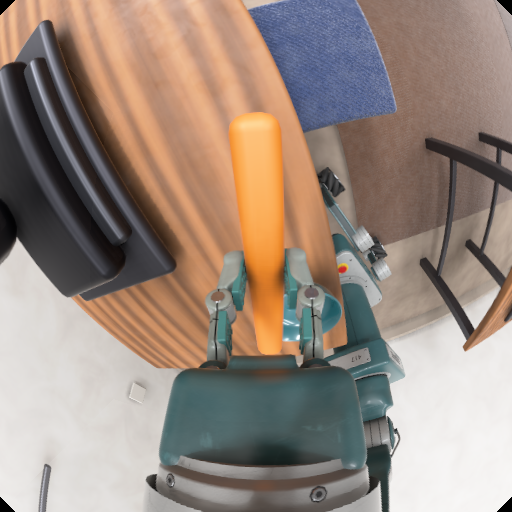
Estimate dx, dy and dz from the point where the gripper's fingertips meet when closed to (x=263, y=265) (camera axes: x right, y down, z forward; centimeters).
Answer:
(-0.1, -0.4, -1.1)

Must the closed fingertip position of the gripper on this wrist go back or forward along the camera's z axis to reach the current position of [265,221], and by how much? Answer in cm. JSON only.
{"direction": "back", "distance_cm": 2.6}

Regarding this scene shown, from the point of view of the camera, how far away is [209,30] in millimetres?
129

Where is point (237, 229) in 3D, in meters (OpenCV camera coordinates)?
(-0.025, -0.036, 0.285)

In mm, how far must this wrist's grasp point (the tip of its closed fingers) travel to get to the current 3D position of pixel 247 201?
46

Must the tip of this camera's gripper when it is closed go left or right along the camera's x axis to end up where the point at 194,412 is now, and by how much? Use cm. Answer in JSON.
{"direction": "left", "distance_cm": 2.2}

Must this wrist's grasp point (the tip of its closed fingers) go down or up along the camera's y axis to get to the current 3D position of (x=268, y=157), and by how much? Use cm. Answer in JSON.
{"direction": "up", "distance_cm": 4.7}

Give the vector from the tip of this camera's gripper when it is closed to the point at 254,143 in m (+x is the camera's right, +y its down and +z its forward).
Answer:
(-0.006, -0.052, -0.047)

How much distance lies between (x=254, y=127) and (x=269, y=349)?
158 mm

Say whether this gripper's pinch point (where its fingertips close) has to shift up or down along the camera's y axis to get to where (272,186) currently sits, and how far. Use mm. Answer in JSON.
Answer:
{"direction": "up", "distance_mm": 38}

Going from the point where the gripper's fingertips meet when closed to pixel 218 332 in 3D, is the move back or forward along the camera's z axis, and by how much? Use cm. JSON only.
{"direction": "back", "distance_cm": 3.9}

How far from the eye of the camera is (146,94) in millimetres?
172

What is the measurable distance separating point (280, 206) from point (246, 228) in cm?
1.9

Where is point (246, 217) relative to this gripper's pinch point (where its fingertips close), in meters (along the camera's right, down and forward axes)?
(-0.009, -0.026, -0.026)

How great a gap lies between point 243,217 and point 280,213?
0.66 inches

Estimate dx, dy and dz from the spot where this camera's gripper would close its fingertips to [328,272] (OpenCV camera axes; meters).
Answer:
(0.112, 0.018, 0.209)

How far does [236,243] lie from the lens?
299 mm

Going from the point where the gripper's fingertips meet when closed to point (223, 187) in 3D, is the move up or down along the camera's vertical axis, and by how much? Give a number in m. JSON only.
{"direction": "up", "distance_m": 0.093}

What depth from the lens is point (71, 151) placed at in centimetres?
15.0

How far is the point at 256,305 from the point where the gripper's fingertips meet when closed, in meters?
0.025
